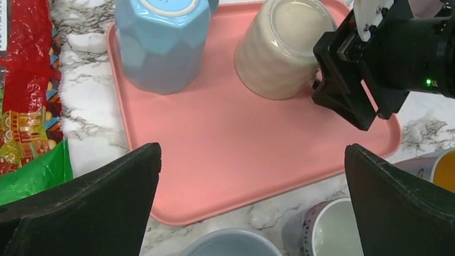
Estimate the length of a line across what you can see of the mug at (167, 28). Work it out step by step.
Real span ≈ 7.2 cm
Opposite edges: (114, 14), (205, 39)
Apparent span = √((205 − 114)² + (39 − 14)²) = 94 px
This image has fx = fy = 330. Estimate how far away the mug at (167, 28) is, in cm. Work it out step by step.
Distance from the camera = focal length × real span / apparent span = 330 × 7.2 / 94 = 25.3 cm
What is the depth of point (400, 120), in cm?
42.4
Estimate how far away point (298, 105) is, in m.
0.380
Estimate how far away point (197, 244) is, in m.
0.216
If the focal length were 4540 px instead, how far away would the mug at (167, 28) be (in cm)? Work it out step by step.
Distance from the camera = focal length × real span / apparent span = 4540 × 7.2 / 94 = 347.7 cm
